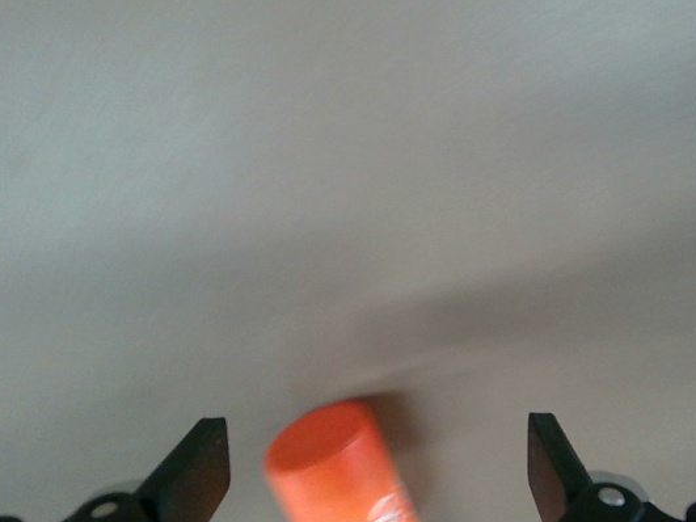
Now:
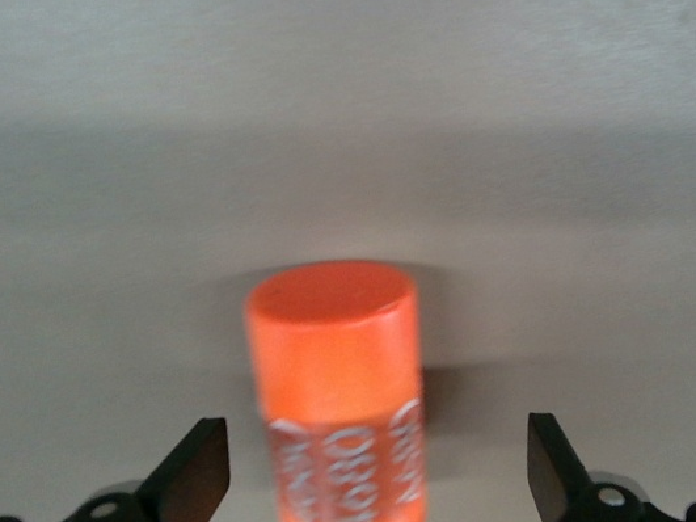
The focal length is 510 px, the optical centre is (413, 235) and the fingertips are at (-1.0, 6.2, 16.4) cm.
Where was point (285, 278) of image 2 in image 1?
[286, 435]
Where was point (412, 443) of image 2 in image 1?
out of view
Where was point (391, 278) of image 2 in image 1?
[350, 417]
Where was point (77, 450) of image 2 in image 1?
out of view
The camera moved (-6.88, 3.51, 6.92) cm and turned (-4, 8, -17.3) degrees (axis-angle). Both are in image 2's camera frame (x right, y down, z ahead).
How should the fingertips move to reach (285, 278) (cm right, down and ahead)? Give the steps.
Match in image 1: (286, 435)
Lens distortion: small
Corrected for the turn = (286, 435) rotated by (4, -8, 17.3) degrees = (161, 346)
Shift in x = 161 - 285 = -124 px
Pixels from centre = 161 - 413 = -252 px
Depth = (focal length · move right - pixels from centre · move ahead) / shift = (510 · (-6.88) - (-252) · 6.92) / (-124) = (-3508.8 - (-1743.84)) / (-124) = -1764.96 / (-124) = 14.2 cm
Right of the camera = (x - centre x) · depth / focal length = (285 - 413) · 14.2 / 510 = -3.6 cm
Down from the camera = (y - centre y) · depth / focal length = (278 - 235) · 14.2 / 510 = 1.2 cm
Offset = (right, down, depth) - fingertips = (-3.6, 1.2, 14.2) - (-1.0, 6.2, 16.4) = (-2.6, -5.0, -2.2) cm
Between the fingers? no
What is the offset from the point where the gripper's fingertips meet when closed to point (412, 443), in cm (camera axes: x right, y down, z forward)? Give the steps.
Match in image 1: out of view, so can't triangulate
Depth by eye ≈ 14.5 cm
Right of the camera = (x - centre x) · depth / focal length = (412 - 413) · 14.5 / 510 = 0.0 cm
Down from the camera = (y - centre y) · depth / focal length = (443 - 235) · 14.5 / 510 = 5.9 cm
Offset = (right, down, depth) - fingertips = (0.0, 5.9, 14.5) - (-1.0, 6.2, 16.4) = (1.0, -0.3, -1.9) cm
Between the fingers? yes
